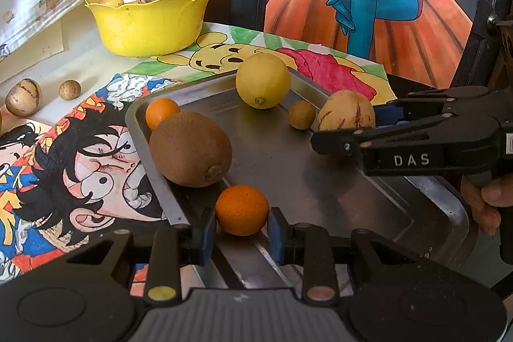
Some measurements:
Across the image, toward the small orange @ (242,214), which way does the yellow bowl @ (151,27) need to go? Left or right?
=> Right.
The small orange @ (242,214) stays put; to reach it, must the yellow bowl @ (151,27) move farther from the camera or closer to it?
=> Closer.
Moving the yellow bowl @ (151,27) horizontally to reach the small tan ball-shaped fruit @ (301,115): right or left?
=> Right.
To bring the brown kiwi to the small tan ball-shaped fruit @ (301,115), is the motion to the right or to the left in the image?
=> Right.
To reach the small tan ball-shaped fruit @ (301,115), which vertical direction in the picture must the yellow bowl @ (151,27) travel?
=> Down.
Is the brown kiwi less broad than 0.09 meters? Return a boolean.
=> True
